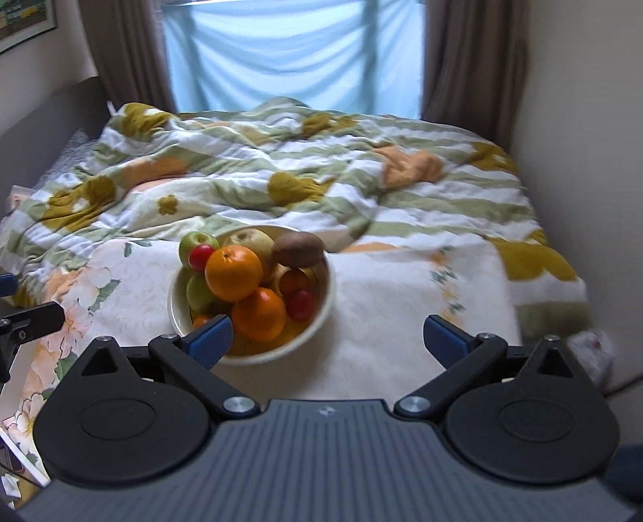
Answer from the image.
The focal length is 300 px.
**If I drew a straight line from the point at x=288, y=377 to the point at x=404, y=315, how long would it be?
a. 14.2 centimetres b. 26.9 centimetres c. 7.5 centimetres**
a

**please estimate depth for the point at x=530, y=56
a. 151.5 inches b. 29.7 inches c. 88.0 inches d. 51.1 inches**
b

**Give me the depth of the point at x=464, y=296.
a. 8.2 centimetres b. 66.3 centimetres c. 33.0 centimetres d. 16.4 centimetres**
c

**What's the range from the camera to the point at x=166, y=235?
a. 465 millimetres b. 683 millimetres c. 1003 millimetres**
b

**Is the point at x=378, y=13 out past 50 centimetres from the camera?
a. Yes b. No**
a

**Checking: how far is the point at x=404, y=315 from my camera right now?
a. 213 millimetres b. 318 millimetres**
b

